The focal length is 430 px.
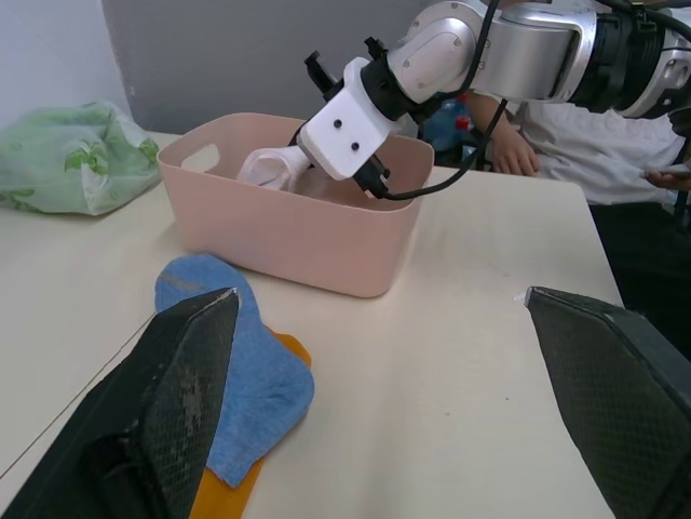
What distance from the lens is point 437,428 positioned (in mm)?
275

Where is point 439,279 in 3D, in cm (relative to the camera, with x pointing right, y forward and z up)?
(9.0, 40.2, -1.9)

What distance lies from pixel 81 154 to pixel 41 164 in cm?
4.7

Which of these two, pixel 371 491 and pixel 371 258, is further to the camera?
pixel 371 258

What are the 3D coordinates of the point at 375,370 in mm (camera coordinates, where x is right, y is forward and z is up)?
(22, 313, -82)

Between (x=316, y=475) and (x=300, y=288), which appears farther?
(x=300, y=288)

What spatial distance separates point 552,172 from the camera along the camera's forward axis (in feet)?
3.272

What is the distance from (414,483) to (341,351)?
0.359 feet

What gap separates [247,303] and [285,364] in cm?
8.0

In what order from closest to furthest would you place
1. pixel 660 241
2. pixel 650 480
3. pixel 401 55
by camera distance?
1. pixel 650 480
2. pixel 401 55
3. pixel 660 241

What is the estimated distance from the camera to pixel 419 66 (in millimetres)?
287

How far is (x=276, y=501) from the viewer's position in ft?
0.778

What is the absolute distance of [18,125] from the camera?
0.481m

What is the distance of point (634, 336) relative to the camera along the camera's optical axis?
68mm

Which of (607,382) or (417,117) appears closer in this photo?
(607,382)

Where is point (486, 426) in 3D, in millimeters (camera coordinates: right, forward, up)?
(92, 276, -109)

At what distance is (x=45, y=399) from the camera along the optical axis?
0.287 metres

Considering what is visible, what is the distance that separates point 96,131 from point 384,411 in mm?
467

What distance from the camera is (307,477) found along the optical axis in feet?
0.815

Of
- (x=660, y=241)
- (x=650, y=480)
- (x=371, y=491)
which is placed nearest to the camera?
(x=650, y=480)

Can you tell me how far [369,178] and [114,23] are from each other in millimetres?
702

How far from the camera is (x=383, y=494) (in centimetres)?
24.2

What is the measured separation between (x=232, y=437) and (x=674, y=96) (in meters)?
0.353
